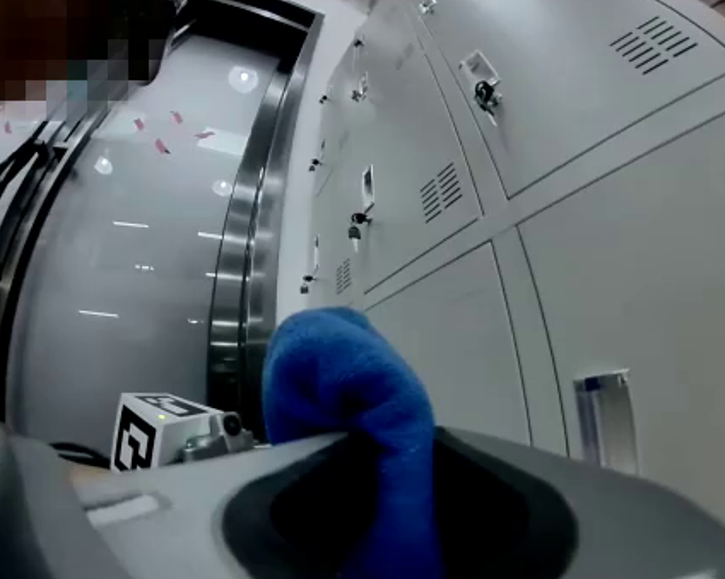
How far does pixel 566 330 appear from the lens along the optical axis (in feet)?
0.531

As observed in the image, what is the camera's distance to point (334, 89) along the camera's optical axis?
1.004m

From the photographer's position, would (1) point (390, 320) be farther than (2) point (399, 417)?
Yes

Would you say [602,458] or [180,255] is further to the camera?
[180,255]

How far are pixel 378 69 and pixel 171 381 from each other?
108.2 centimetres

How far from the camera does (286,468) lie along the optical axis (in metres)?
0.064

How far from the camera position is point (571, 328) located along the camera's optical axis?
0.520ft

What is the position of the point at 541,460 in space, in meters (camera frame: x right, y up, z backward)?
(0.053, -0.053, -0.057)

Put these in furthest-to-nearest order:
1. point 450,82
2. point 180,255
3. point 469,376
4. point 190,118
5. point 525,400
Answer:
point 190,118 → point 180,255 → point 450,82 → point 469,376 → point 525,400

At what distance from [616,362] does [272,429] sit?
217mm

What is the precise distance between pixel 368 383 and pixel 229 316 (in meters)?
0.815

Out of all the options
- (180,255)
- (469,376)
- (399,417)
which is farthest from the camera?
(180,255)

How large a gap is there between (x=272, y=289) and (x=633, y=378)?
0.759 meters

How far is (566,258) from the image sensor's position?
169 millimetres

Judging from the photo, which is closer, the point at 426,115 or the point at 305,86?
the point at 426,115

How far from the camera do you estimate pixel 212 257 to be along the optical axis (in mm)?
855

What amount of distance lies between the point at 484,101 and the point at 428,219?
0.160m

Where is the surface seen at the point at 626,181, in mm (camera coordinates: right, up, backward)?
(196, 86, -127)

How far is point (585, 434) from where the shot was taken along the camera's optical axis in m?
0.132

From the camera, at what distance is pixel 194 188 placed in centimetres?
93.5

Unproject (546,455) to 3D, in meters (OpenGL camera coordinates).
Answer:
(0.056, -0.053, -0.059)

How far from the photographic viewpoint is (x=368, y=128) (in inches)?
22.54

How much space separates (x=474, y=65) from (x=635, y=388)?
1.435 ft
